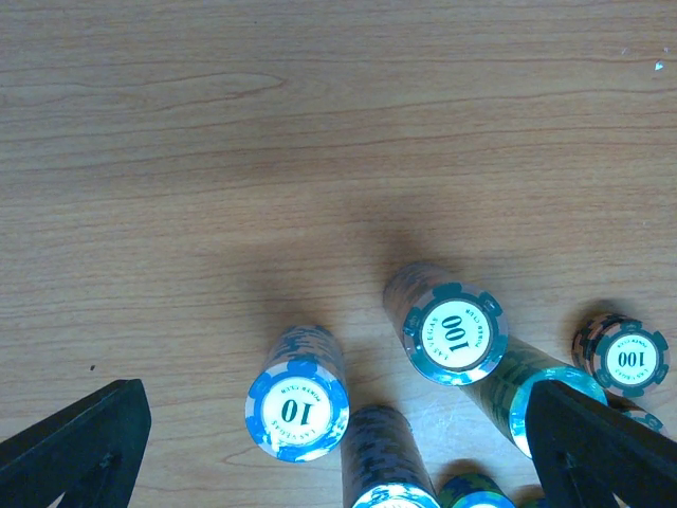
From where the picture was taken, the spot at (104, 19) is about 21.4 cm away.
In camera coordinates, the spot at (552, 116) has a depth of 21.9 cm.
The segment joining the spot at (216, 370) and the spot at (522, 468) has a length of 17.9 cm.
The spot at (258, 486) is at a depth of 22.8 cm.
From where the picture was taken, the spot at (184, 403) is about 22.5 cm away.
